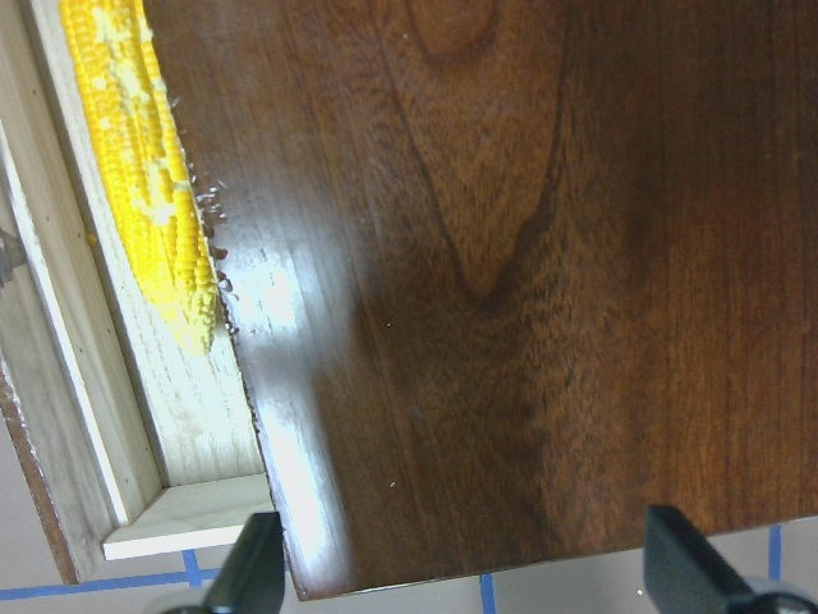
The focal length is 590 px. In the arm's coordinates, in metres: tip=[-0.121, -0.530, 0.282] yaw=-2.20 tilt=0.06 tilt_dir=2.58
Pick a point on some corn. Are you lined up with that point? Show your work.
Corn: at (134, 140)
Spot straight below the gripper: (443, 418)
Error right in the picture ≈ -0.127 m
Error up in the picture ≈ 0.114 m
Picture right, in the arm's axes = (cos(yaw), sin(yaw)) = (cos(-2.20), sin(-2.20)) = (-0.589, -0.808)
Picture up, in the arm's axes = (-sin(yaw), cos(yaw)) = (0.808, -0.589)
Move = error right × picture right + error up × picture up = -0.127 × (-0.589, -0.808) + 0.114 × (0.808, -0.589) = (0.167, 0.035) m
Target = tip + move = (-0.121, -0.530) + (0.167, 0.035) = (0.046, -0.495) m
Length of the move = √(0.167² + 0.035²) = 0.171 m
Lined up (within 0.02 m)? 0.171 ≥ 0.02, so no
